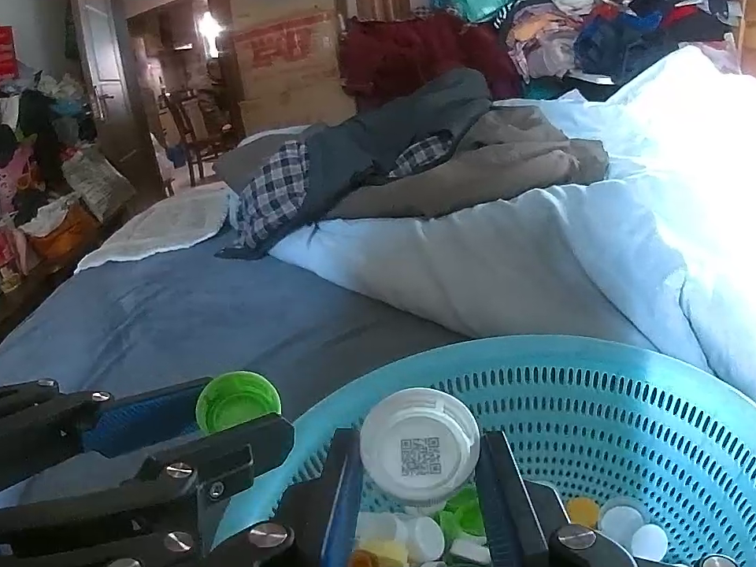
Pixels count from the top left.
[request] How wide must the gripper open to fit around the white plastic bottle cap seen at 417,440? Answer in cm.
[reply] 3.0 centimetres.
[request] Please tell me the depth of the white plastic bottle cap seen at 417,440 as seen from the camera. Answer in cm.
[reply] 12.0 centimetres.
